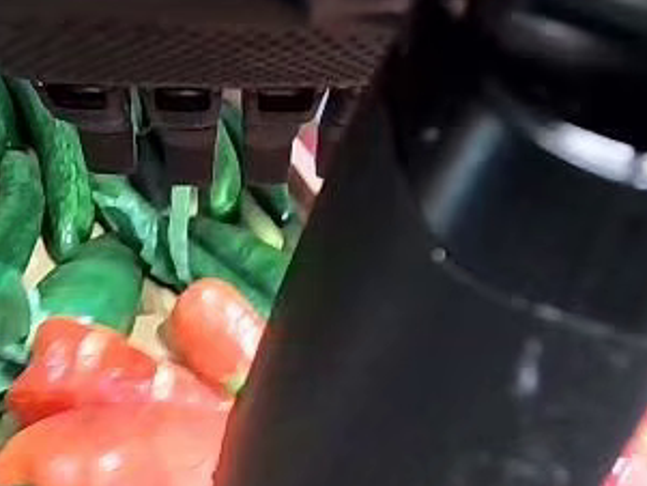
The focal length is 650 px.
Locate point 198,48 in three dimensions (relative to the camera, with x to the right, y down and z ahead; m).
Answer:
(-0.013, -0.020, 0.068)

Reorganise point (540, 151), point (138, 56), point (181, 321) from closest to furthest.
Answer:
point (540, 151) → point (138, 56) → point (181, 321)

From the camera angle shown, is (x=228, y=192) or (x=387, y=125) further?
(x=228, y=192)

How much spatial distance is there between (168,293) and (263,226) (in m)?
0.115

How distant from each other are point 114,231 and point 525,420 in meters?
0.309

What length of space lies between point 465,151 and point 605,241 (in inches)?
0.44

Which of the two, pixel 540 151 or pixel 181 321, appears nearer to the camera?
pixel 540 151

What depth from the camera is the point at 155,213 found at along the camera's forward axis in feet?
1.134

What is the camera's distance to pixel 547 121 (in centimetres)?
4.8

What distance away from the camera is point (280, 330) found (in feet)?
0.210

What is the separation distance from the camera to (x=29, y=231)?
308 millimetres

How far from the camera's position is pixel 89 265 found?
29.2cm

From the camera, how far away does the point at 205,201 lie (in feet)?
1.375

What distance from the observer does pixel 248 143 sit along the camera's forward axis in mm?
147

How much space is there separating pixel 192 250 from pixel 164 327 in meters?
0.054

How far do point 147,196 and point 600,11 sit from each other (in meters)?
0.327

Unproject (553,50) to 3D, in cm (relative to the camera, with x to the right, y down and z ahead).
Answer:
(1.7, -1.4, 5.1)

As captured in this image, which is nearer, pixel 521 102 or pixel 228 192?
pixel 521 102

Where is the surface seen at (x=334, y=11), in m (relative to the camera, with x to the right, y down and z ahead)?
(0.001, -0.020, 0.057)

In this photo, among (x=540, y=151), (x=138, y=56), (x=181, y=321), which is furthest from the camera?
(x=181, y=321)

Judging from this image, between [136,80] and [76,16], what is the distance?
20 mm

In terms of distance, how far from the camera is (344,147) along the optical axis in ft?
0.196

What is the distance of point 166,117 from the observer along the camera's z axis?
0.142 m
